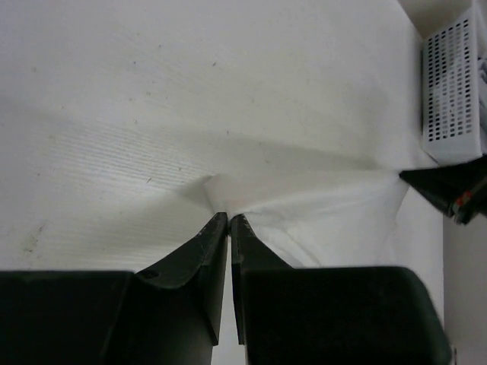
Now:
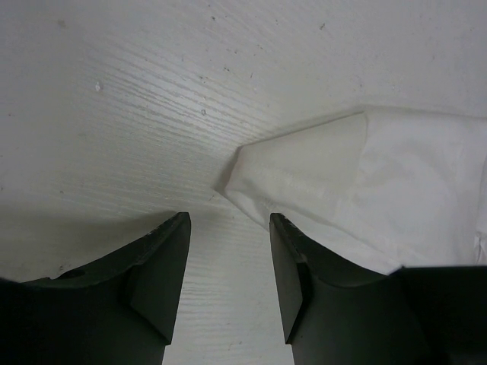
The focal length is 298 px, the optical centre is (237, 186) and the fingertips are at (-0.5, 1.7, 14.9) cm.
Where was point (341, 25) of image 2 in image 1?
[228, 63]
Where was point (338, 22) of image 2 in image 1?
[226, 62]
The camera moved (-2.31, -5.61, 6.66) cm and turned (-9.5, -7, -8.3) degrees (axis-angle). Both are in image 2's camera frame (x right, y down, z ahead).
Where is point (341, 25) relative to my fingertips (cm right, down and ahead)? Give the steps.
In image 1: (228, 63)
Lens distortion: small
Corrected for the turn = (228, 63) rotated by (9.5, 7, 8.3) degrees = (289, 2)
Parallax in x = 289 - 341 = -52 px
Pixels from centre = 289 - 237 = 52 px
Depth = (focal length × move right - pixels from centre × move ahead) / parallax = (298 × (-2.31) - 52 × 6.66) / (-52) = (-688.38 - 346.32) / (-52) = -1034.7 / (-52) = 19.9 cm
Right of the camera ≈ 7.0 cm
Down from the camera ≈ -11.0 cm
Offset = (right, down, depth) - fingertips = (7.0, -11.0, 19.9) - (-0.5, 1.7, 14.9) = (7.5, -12.7, 5.0) cm
Between the fingers? no
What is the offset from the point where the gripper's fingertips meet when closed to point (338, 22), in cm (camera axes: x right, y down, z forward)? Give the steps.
In image 1: (226, 62)
Lens distortion: small
Corrected for the turn = (226, 62) rotated by (9.5, 7, 8.3) degrees = (287, 1)
Parallax in x = 287 - 338 = -51 px
Pixels from centre = 287 - 237 = 50 px
Depth = (focal length × move right - pixels from centre × move ahead) / parallax = (298 × (-2.31) - 50 × 6.66) / (-51) = (-688.38 - 333) / (-51) = -1021.38 / (-51) = 20.0 cm
Right of the camera ≈ 6.9 cm
Down from the camera ≈ -11.2 cm
Offset = (right, down, depth) - fingertips = (6.9, -11.2, 20.0) - (-0.5, 1.7, 14.9) = (7.4, -12.9, 5.1) cm
Between the fingers? no
